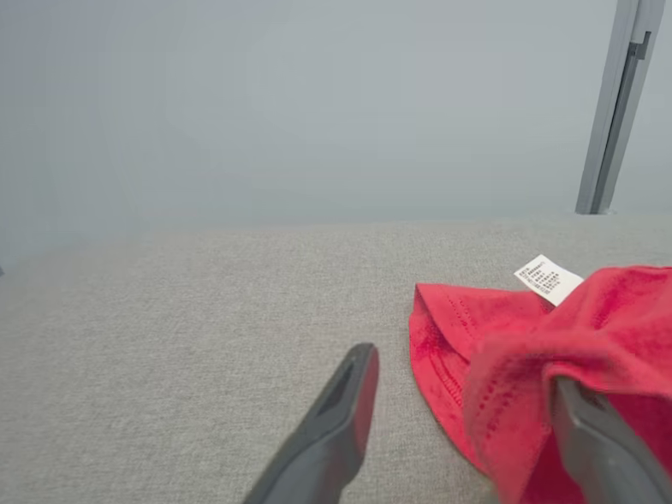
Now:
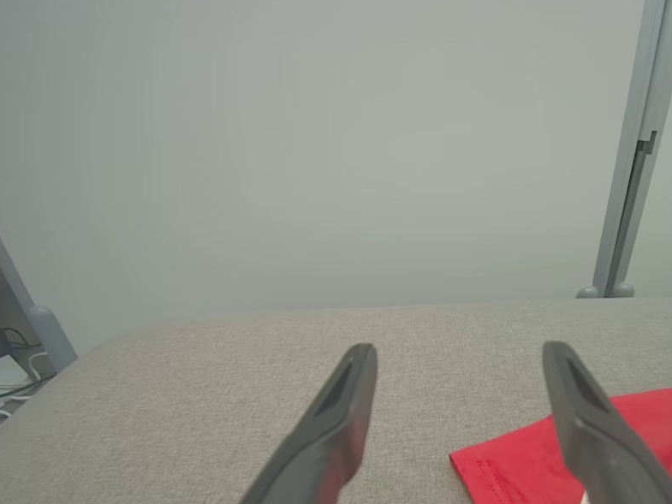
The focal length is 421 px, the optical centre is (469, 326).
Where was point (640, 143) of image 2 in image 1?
[632, 46]
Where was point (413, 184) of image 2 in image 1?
[376, 89]
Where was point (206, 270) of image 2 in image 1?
[148, 192]
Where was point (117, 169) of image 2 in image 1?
[33, 72]
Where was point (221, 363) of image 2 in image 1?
[145, 278]
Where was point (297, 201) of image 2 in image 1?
[244, 109]
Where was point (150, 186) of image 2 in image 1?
[72, 91]
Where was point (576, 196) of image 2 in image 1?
[560, 107]
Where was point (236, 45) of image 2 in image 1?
out of view
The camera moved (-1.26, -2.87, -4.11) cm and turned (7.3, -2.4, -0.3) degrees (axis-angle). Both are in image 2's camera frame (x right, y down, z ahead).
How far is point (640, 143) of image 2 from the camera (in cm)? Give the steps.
Match in image 1: (632, 46)
Lens distortion: too large to triangulate
Depth ~ 65.7 cm
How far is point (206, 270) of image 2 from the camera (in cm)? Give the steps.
Match in image 1: (148, 192)
Lens distortion: too large to triangulate
Depth ~ 68.8 cm
